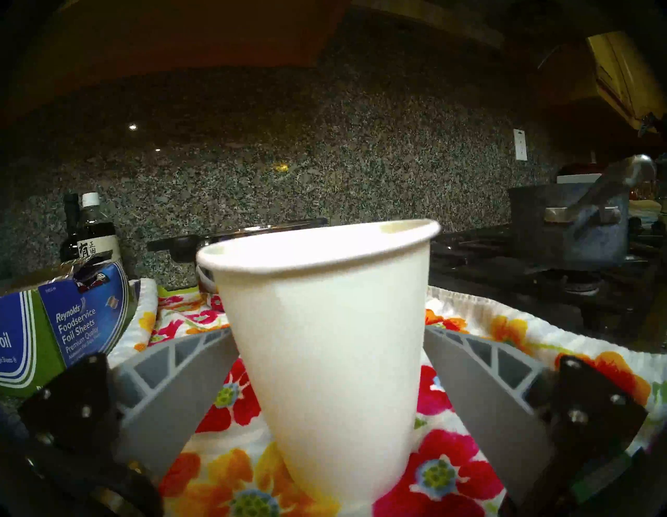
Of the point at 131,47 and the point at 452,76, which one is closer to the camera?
the point at 131,47

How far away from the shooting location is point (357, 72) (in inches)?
22.54

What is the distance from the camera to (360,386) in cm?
6.3

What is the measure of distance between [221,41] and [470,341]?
59.6 centimetres

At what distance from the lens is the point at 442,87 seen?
66.2 centimetres

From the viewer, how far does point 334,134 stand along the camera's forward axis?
57.5cm

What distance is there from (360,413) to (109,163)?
620mm

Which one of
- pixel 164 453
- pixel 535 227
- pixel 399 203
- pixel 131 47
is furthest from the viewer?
pixel 399 203

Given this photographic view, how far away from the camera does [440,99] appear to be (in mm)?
666

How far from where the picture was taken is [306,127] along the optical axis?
21.69 inches

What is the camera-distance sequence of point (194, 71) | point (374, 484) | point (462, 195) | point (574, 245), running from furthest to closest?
point (462, 195), point (194, 71), point (574, 245), point (374, 484)

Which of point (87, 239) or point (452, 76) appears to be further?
point (452, 76)

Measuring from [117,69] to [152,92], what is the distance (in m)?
0.089

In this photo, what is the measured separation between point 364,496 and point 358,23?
836 millimetres

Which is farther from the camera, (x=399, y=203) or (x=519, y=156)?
(x=519, y=156)

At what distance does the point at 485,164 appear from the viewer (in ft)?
2.481

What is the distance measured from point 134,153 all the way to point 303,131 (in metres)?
0.354

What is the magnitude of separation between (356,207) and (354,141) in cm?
15.7

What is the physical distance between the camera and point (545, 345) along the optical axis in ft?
0.464

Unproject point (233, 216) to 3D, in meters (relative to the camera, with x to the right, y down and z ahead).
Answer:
(-0.209, -0.091, 0.522)

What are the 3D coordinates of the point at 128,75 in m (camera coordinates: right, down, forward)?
(-0.420, -0.377, 0.403)

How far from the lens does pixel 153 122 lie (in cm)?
44.2

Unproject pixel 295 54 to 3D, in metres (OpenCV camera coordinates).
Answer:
(-0.081, -0.438, 0.486)
